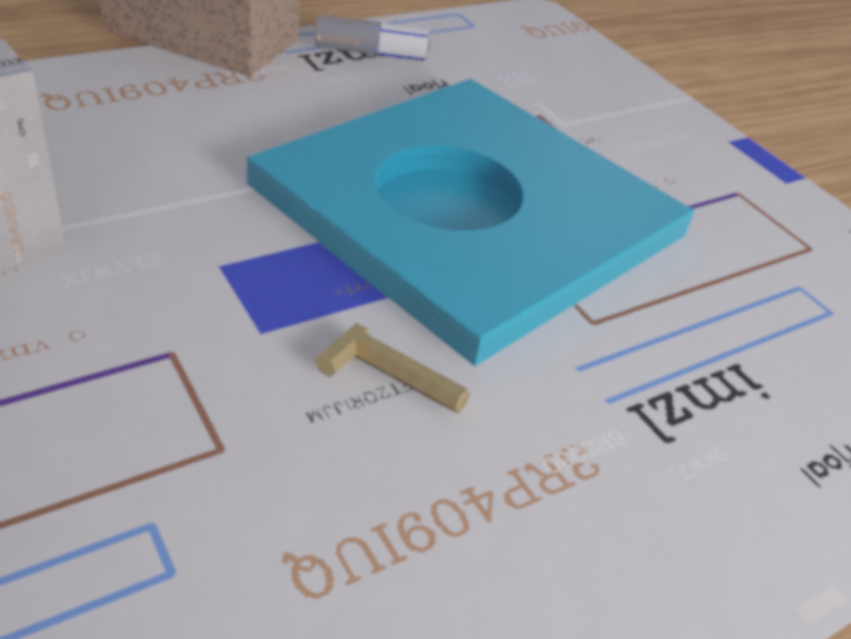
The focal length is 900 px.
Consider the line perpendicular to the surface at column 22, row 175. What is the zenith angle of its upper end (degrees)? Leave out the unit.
90
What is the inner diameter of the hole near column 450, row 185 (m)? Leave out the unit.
0.05
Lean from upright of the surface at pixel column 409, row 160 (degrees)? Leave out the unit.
0
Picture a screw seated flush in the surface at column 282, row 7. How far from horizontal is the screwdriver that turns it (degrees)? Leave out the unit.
0
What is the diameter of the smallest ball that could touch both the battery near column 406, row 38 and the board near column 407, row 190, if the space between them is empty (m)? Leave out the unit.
0.03
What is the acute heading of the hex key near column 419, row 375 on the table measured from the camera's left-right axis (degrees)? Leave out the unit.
33
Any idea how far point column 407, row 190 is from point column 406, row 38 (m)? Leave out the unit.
0.11
